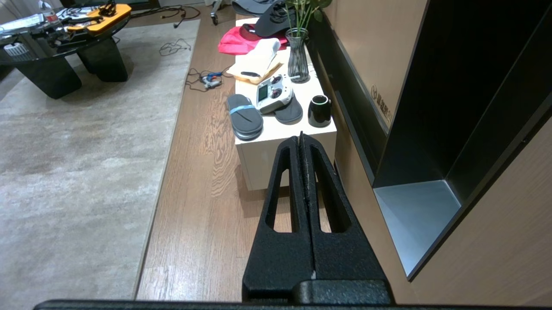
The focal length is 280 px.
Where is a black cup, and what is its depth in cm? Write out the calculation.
Location: (319, 106)
Edges: (319, 95), (319, 127)
Apparent size = 127 - 95 = 32 px
True size ~ 11.8 cm
Depth = focal length * true size / apparent size = 280 * 11.8 / 32 = 103.2 cm
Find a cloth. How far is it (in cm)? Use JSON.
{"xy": [238, 42], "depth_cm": 152.2}
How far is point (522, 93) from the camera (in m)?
0.635
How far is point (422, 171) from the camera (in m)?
0.845
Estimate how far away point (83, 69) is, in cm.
235.1
